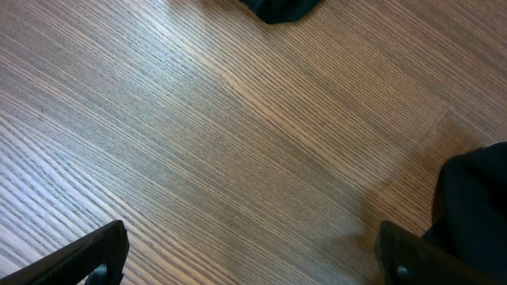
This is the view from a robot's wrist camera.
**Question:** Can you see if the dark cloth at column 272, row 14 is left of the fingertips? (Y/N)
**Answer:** N.

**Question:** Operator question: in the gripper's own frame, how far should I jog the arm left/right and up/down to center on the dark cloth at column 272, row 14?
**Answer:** Move 0.01 m right and 0.07 m up.

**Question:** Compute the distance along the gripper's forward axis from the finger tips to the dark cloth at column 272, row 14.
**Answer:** That'd be 0.14 m.

